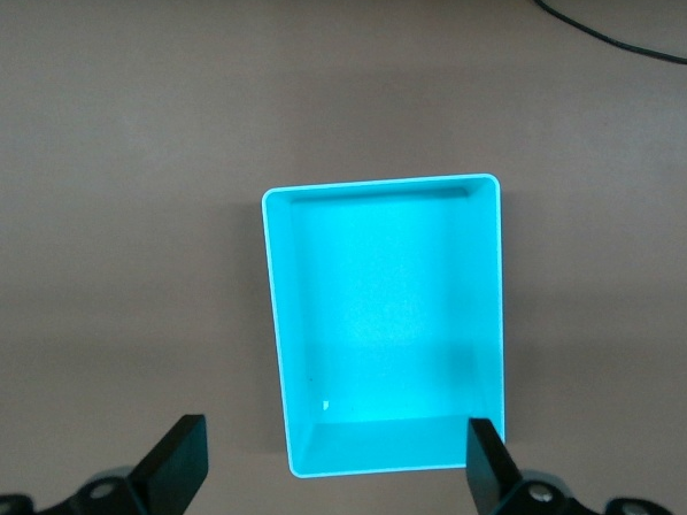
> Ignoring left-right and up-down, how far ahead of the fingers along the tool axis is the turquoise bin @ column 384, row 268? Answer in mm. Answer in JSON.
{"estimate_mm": 398}
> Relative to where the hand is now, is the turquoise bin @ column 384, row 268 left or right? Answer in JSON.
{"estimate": "right"}
